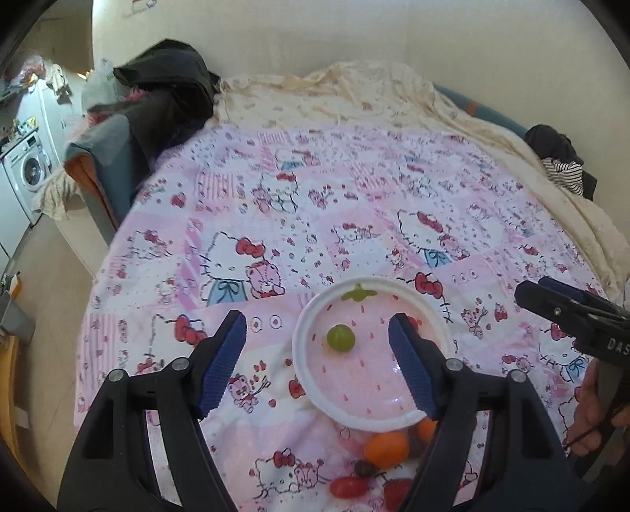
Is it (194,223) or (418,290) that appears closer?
(418,290)

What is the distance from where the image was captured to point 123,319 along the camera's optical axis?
220 millimetres

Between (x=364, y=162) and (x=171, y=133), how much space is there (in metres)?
0.66

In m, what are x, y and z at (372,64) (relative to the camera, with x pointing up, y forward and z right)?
(1.127, 1.098, 0.333)

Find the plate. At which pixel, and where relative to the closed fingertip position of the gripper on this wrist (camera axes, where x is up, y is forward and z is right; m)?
[311,315], offset (-0.039, 0.149, -0.006)

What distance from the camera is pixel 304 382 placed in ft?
0.72

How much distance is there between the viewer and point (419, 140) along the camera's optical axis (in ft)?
2.47

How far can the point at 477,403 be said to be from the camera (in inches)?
1.98

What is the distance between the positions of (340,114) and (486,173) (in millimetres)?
618

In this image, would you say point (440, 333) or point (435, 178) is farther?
point (435, 178)

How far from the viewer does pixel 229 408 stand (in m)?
0.20

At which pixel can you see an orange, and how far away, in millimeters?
(427, 427), 182 millimeters

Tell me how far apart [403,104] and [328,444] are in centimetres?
135.7

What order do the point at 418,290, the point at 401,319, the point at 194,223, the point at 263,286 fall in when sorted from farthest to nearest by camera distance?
1. the point at 194,223
2. the point at 418,290
3. the point at 263,286
4. the point at 401,319

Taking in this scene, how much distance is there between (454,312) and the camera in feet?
0.98

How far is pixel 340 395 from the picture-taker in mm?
230

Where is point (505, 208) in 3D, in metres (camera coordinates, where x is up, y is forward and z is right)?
(0.116, 0.492, 0.500)

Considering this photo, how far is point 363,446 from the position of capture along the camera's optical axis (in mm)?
189

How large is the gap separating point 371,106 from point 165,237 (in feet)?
3.58
